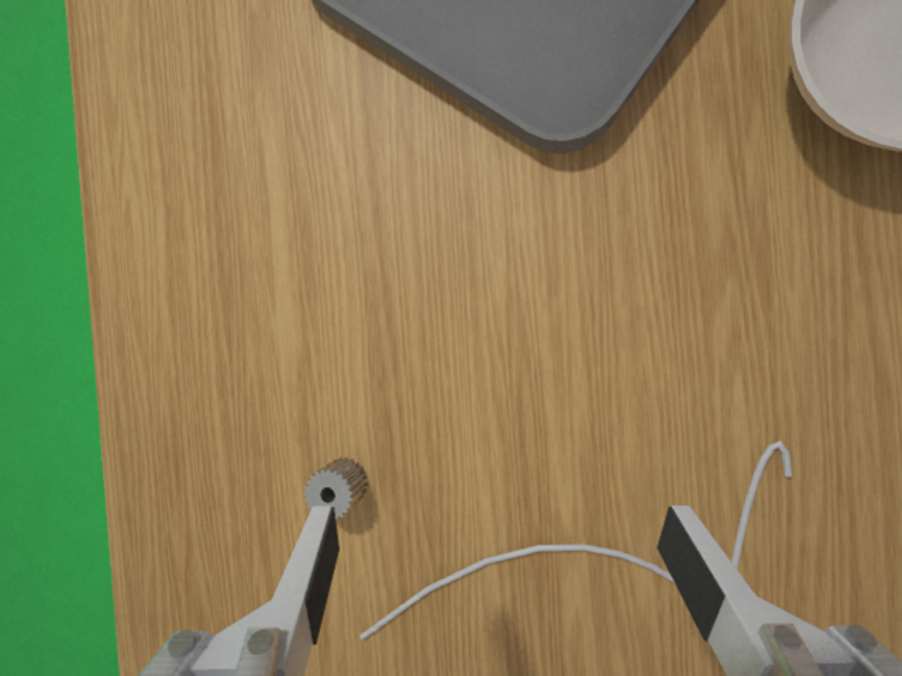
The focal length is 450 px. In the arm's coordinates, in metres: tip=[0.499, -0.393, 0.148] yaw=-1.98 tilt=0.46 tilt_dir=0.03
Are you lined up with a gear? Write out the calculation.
Gear: at (341, 480)
Spot straight below the gripper: (517, 435)
Error right in the image ≈ -0.086 m
Error up in the image ≈ -0.022 m
Image right, in the arm's axes = (cos(yaw), sin(yaw)) = (cos(-1.98), sin(-1.98)) = (-0.398, -0.917)
Image up, in the arm's axes = (-sin(yaw), cos(yaw)) = (0.917, -0.398)
Move = error right × image right + error up × image up = -0.086 × (-0.398, -0.917) + (-0.022) × (0.917, -0.398) = (0.014, 0.088) m
New position = tip + move = (0.499, -0.393) + (0.014, 0.088) = (0.513, -0.305) m
Length of the move = √(0.014² + 0.088²) = 0.089 m
Lined up (within 0.02 m)? 0.089 ≥ 0.02, so no
